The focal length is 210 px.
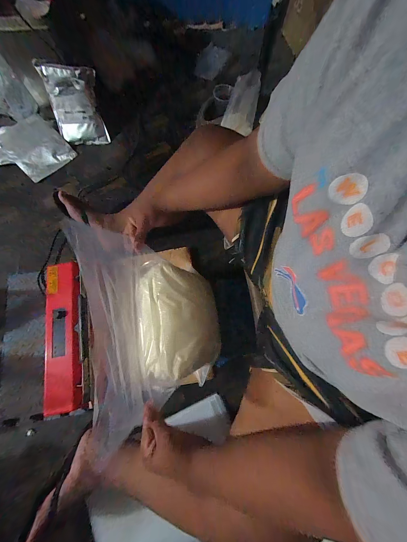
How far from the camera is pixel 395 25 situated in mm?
136

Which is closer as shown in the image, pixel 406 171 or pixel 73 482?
pixel 406 171

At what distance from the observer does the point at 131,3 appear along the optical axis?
0.835 meters

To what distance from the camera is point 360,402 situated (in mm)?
236

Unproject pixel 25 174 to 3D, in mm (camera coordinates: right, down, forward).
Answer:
(-727, -394, 841)

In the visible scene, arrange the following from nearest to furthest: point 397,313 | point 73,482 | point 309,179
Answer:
point 397,313 → point 309,179 → point 73,482

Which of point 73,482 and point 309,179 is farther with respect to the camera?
point 73,482

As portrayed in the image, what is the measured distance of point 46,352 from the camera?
0.587 meters

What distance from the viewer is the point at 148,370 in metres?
0.482

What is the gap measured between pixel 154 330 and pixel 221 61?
1.294 meters

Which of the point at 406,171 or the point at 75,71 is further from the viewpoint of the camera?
the point at 75,71

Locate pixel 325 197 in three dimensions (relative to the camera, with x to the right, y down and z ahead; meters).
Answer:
(0.132, -0.080, 0.222)

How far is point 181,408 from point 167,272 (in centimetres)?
45.2

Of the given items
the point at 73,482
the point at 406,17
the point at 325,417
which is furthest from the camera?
the point at 73,482

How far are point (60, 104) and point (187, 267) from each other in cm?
82.1

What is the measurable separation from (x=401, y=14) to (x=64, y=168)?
41.05 inches

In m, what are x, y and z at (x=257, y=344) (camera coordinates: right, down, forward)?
(0.123, 0.167, 0.467)

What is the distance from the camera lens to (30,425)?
0.616 m

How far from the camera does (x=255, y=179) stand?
415 mm

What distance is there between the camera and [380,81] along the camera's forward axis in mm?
153

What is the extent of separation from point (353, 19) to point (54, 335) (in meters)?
0.796

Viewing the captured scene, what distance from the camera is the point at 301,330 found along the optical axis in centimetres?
33.4

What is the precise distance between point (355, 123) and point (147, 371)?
539 millimetres
